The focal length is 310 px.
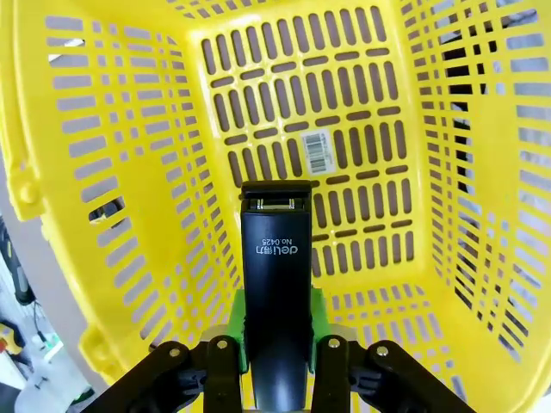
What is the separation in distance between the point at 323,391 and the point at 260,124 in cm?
19.2

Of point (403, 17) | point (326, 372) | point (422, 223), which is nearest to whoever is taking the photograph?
point (326, 372)

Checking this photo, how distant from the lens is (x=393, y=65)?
0.653 ft

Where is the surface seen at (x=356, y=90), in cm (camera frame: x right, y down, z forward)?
(6.3, -9.1, 21.0)

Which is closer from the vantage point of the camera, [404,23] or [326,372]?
[326,372]

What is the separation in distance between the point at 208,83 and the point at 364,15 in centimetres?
12.9

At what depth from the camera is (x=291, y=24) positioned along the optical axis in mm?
197

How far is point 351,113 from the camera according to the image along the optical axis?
216mm

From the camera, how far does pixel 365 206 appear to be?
0.786 ft

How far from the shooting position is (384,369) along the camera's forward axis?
4.00 inches

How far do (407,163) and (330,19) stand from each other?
123 mm

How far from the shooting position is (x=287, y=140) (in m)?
0.233

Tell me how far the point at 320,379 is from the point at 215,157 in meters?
0.188

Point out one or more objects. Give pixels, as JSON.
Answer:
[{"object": "barcode sticker", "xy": [317, 151]}]

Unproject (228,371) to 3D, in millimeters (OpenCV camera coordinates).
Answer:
(-14, 54, 100)

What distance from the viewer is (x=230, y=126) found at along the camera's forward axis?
0.236 meters

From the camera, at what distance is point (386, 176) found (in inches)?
9.02

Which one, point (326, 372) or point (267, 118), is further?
point (267, 118)
